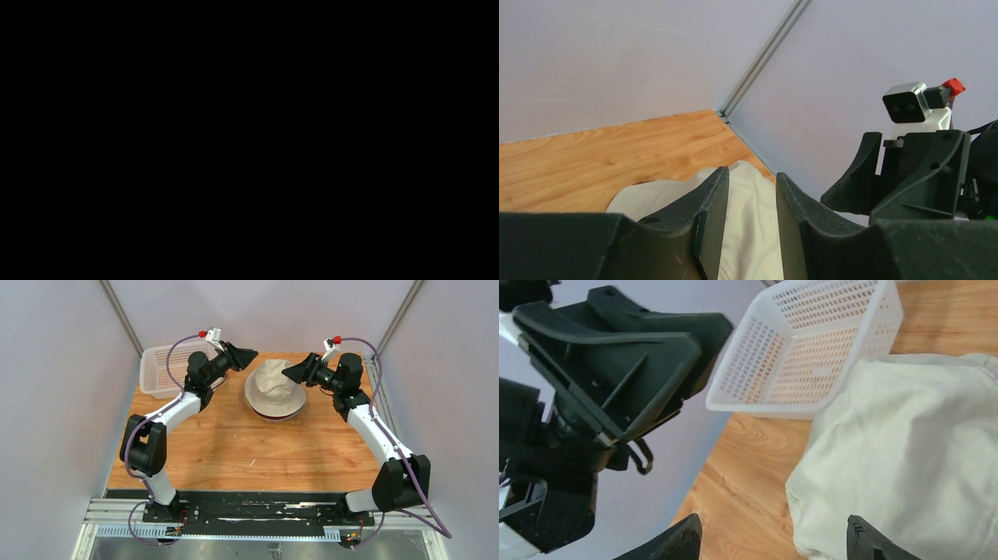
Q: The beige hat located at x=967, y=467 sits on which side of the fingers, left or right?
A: right
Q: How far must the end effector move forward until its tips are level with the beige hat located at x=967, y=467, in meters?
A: 0.030
